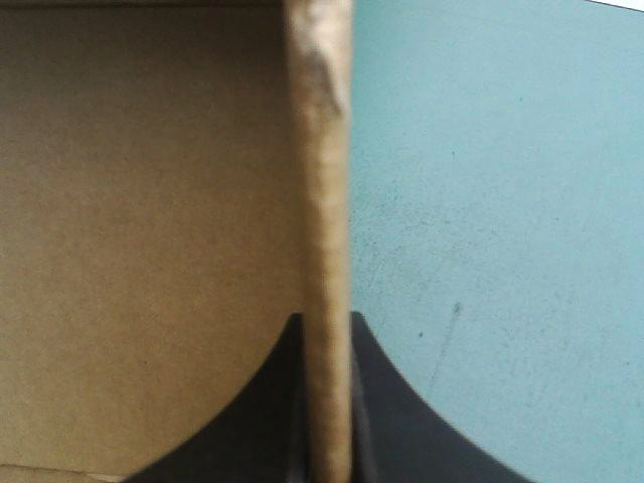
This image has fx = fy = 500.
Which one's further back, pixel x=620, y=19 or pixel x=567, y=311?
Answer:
pixel x=620, y=19
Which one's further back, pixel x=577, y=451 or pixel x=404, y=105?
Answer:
pixel x=404, y=105
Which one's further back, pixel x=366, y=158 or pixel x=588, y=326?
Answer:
pixel x=366, y=158
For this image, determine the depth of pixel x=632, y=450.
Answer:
about 368 mm
